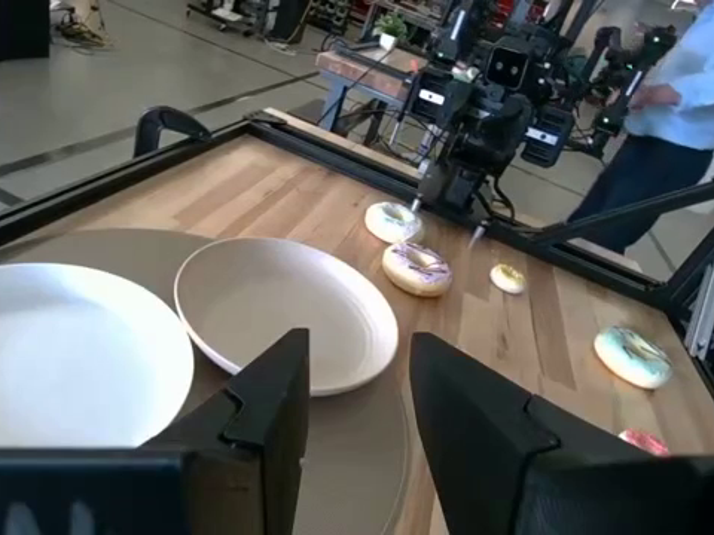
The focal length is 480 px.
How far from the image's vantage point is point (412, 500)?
34.0 cm

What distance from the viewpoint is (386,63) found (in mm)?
2091

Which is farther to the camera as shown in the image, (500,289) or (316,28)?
(316,28)

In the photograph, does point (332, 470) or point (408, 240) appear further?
point (408, 240)

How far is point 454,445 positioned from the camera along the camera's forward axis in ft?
0.27

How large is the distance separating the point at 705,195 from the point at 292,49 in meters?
5.73

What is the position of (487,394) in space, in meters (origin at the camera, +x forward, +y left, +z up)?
(0.076, -0.020, -0.020)

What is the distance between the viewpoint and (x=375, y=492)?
334 millimetres

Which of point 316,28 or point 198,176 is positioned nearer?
point 198,176

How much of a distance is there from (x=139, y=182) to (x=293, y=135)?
348mm

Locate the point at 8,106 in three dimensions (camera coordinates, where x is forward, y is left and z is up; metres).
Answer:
(2.658, 2.025, 0.937)

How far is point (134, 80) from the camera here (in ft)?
12.06

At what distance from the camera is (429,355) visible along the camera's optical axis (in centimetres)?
9.3

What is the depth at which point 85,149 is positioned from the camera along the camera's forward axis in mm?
2544

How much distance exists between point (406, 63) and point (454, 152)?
169.2 cm

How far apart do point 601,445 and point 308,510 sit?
0.28m

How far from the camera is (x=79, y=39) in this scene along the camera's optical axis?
4020mm
